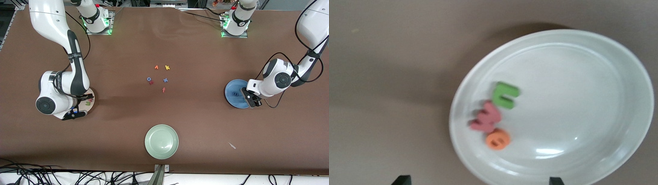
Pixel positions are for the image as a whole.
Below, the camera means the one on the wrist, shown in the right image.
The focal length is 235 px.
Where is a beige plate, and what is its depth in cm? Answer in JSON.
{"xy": [587, 102], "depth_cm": 23.9}
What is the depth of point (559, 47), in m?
0.205
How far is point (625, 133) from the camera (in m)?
0.246
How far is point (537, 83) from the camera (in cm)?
22.7
